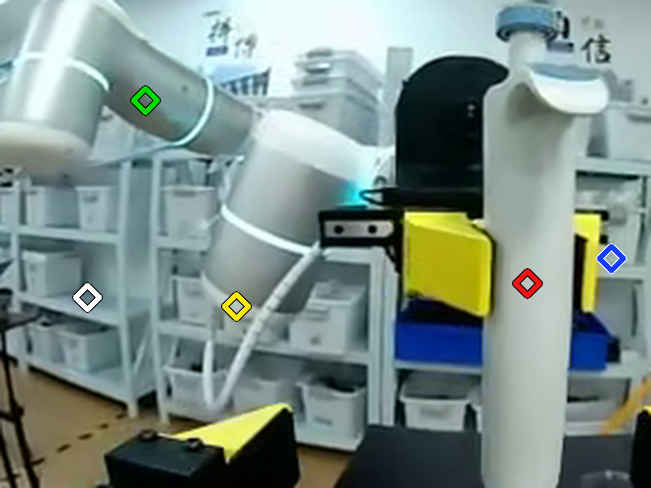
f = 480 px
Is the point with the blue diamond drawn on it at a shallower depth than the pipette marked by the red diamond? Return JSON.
{"result": false}
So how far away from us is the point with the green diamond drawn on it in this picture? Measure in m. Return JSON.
{"result_m": 0.53}
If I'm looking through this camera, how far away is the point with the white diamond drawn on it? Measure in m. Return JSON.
{"result_m": 2.86}
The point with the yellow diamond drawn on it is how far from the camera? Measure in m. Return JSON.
{"result_m": 0.38}
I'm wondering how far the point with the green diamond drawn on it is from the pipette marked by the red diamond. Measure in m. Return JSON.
{"result_m": 0.53}
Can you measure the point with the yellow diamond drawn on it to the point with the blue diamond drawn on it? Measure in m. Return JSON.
{"result_m": 1.68}
